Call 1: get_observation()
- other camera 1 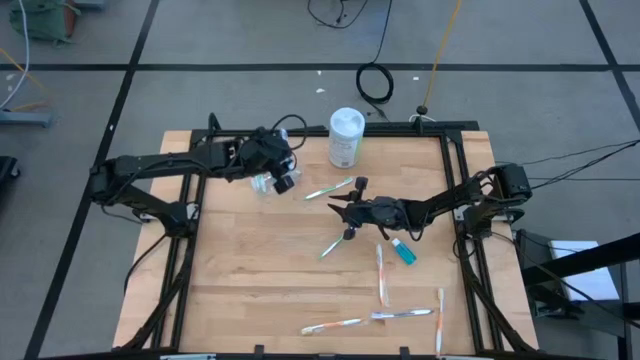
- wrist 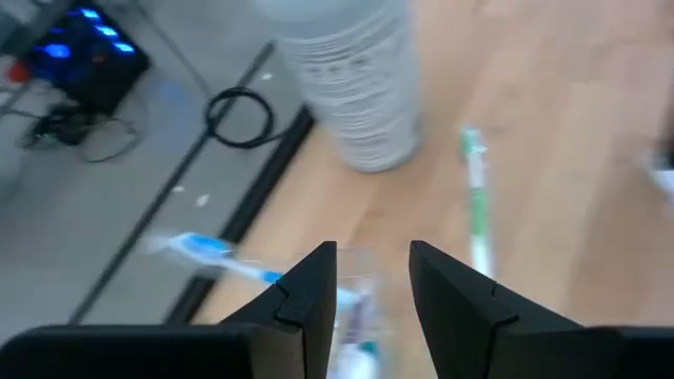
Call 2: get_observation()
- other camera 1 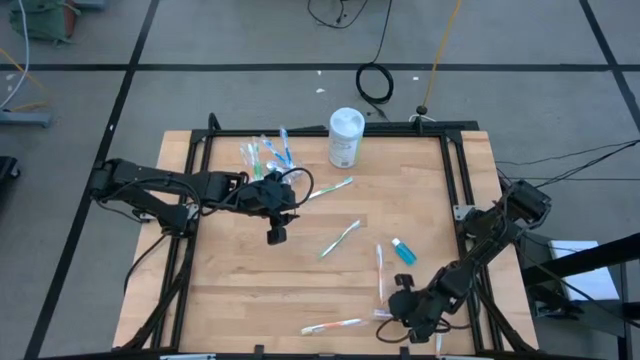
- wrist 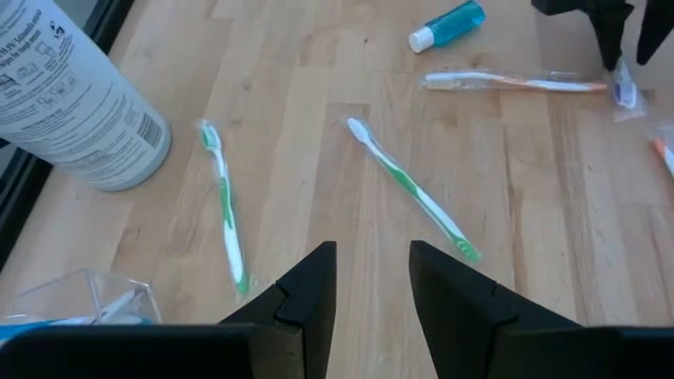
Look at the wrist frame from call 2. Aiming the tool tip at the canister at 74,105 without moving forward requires 8.5 inches left and 1.2 inches up.
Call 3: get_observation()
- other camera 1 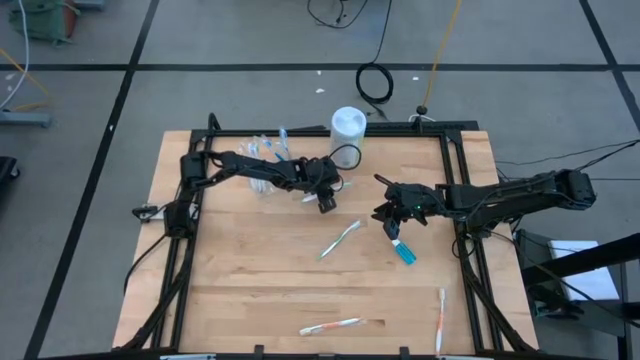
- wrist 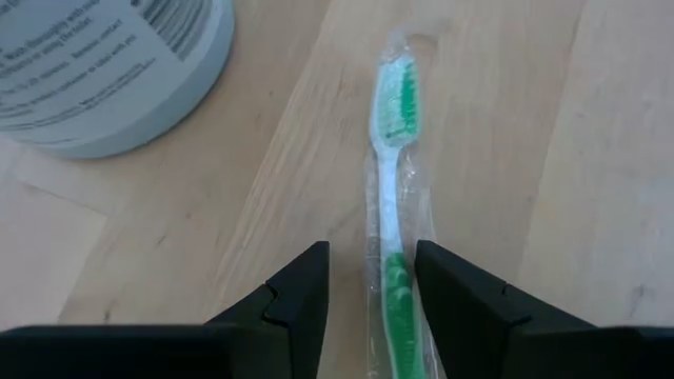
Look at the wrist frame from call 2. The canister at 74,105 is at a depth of 10.2 inches.
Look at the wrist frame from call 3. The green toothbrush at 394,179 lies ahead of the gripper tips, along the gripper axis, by 0.3 inches.
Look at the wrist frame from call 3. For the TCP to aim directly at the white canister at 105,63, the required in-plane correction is 2.8 inches left and 2.2 inches up.
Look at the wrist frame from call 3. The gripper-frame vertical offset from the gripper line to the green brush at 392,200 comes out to 0.7 inches up.
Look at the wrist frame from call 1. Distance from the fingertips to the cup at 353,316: 8.7 inches.
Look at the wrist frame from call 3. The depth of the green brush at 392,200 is 4.2 inches.
